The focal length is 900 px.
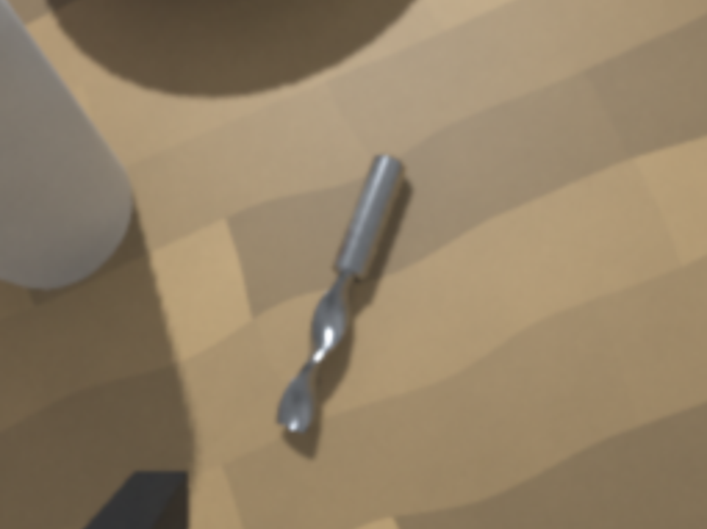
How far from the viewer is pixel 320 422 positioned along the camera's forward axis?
24.3 cm

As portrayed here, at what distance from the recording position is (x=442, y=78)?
0.880 ft

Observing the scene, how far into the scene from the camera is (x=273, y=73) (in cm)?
28.0

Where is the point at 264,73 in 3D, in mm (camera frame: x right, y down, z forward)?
(-27, -59, 280)

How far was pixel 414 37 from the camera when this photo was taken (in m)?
0.274

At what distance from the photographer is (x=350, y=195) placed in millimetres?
262

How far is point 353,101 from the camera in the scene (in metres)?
0.271

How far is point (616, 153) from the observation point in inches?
9.87

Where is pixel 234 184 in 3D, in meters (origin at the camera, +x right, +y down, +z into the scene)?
(-0.035, -0.024, 0.271)

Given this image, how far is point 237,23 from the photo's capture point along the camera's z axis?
0.288 meters

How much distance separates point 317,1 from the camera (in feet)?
0.934
